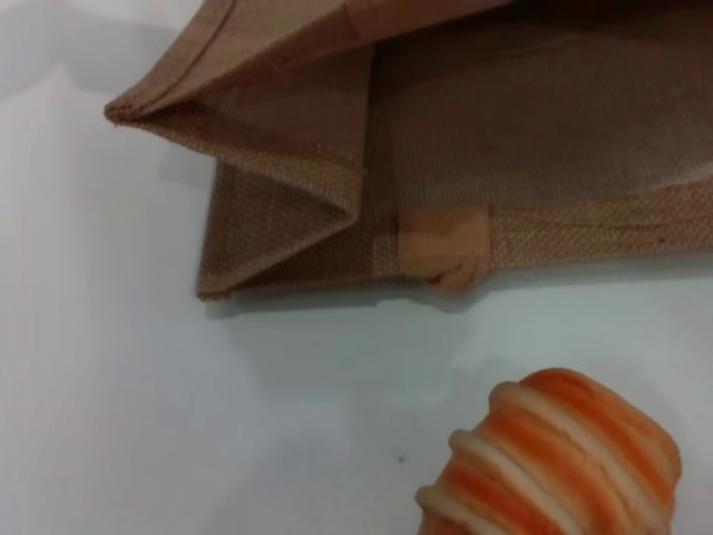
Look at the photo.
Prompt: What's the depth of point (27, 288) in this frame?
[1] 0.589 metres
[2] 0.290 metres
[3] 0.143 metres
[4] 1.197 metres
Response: [2]

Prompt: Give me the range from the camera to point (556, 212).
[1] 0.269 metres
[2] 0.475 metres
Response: [1]

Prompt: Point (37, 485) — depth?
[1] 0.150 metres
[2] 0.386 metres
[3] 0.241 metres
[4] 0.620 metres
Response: [3]

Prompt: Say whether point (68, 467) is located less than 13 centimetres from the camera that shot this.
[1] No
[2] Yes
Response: [1]

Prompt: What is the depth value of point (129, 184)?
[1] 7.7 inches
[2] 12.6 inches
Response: [2]

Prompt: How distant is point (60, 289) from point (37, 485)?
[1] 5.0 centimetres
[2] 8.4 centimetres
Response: [2]

